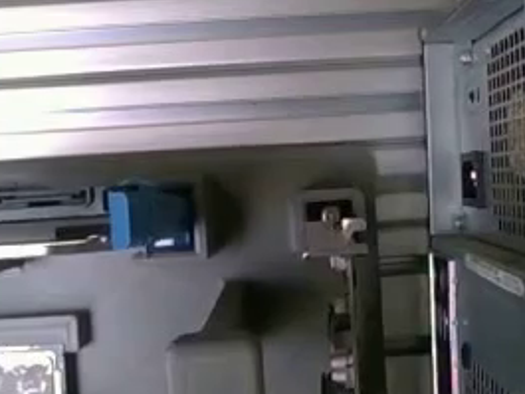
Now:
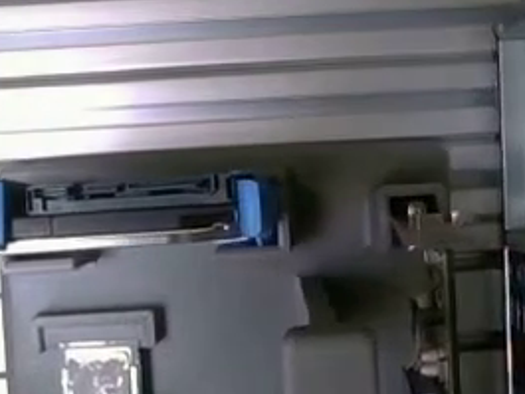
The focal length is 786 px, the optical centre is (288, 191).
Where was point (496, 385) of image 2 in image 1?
[422, 389]
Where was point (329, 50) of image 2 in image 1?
[255, 55]
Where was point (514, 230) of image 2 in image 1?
[439, 235]
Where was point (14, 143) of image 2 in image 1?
out of view
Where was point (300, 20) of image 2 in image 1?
[226, 25]
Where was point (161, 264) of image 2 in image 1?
[87, 268]
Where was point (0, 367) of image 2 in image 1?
out of view
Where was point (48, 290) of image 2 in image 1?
out of view
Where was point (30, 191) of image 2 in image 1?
out of view
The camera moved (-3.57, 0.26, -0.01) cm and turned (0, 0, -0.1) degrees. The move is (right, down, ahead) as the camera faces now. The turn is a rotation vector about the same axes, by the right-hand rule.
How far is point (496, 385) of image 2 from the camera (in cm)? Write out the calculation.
In image 1: (422, 389)
Lens distortion: small
Corrected for the turn = (422, 389) rotated by (0, 0, 0.1) degrees = (422, 389)
Shift in x = 422 − 496 = -74 px
Pixels from centre = 422 − 288 = 134 px
Depth = (focal length × move right − pixels from centre × move ahead) ÷ shift = (786 × (-3.57) − 134 × (-0.01)) ÷ (-74) = (-2806.02 − (-1.34)) ÷ (-74) = -2804.68 ÷ (-74) = 37.9 cm
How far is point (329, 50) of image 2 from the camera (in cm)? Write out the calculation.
In image 1: (255, 55)
Lens distortion: small
Corrected for the turn = (255, 55) rotated by (0, 0, 0.1) degrees = (255, 55)
Shift in x = 255 − 329 = -74 px
Pixels from centre = 255 − 288 = -33 px
Depth = (focal length × move right − pixels from centre × move ahead) ÷ shift = (786 × (-3.57) − (-33) × (-0.01)) ÷ (-74) = (-2806.02 − 0.33) ÷ (-74) = -2806.35 ÷ (-74) = 37.9 cm
